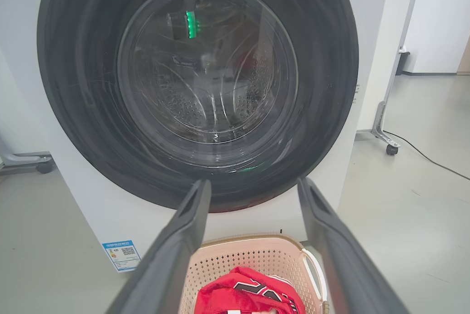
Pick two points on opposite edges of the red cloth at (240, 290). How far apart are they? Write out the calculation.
Physical size ≈ 18.8 cm
Edges: (199, 290), (295, 290)
Size in pixels = 295 - 199 = 96 px
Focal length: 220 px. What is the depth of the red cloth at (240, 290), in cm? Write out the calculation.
Depth = focal length * physical size / size in pixels = 220 * 18.8 / 96 = 43.1 cm
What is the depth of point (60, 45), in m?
0.28
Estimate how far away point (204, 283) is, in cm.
49.0
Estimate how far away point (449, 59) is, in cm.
284.7
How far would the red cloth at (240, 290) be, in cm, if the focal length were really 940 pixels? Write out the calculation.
Depth = focal length * physical size / size in pixels = 940 * 18.8 / 96 = 184.1 cm
